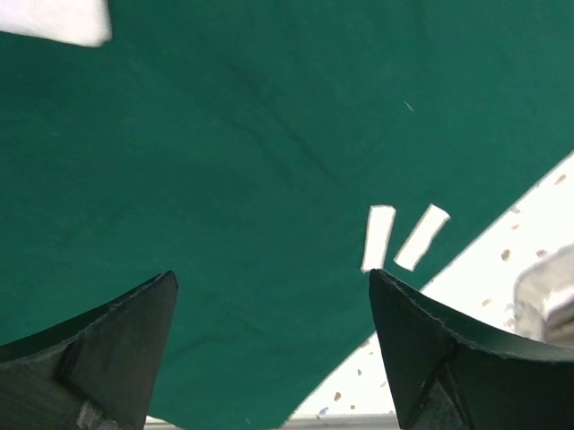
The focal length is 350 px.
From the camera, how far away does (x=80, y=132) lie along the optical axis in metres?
0.228

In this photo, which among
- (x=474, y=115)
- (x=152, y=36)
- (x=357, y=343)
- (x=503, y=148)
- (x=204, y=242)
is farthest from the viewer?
(x=357, y=343)

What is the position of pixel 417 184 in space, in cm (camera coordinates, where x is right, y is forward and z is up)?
(11.8, 33.0, 3.2)

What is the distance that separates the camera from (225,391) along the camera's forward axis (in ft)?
1.202

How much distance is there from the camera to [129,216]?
0.262 metres

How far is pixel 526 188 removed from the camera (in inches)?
14.90

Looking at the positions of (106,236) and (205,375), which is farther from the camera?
(205,375)

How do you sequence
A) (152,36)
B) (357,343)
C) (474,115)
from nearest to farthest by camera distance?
(152,36) → (474,115) → (357,343)

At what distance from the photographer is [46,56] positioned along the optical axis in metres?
0.207

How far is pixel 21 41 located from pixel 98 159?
3.01 inches

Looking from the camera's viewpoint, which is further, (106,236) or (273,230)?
(273,230)

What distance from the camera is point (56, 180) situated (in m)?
0.236

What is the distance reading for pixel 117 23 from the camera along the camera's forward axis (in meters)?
0.210

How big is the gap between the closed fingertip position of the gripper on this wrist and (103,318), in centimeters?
7.0

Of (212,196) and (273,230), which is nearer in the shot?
(212,196)

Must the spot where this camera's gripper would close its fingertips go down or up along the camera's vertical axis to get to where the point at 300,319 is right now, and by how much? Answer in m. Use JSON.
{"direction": "down", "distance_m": 0.079}

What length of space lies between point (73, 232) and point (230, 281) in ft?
0.424

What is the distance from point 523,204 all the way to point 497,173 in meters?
0.071

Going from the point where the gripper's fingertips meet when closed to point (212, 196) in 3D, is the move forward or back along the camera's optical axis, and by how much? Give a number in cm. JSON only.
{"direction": "forward", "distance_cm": 12.6}

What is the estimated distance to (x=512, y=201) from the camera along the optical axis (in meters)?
0.380

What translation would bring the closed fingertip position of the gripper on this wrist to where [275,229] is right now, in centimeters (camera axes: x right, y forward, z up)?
(-0.7, 15.6, 1.4)

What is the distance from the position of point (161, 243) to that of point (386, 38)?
23.5 cm

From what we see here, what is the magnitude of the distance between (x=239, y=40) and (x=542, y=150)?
0.326 meters

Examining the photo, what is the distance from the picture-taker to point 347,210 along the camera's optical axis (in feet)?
1.045

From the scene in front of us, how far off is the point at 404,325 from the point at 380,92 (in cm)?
22.1

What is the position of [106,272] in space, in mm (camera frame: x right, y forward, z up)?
(-147, 274, -43)

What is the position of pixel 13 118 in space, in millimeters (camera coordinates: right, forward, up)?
(-173, 214, 62)
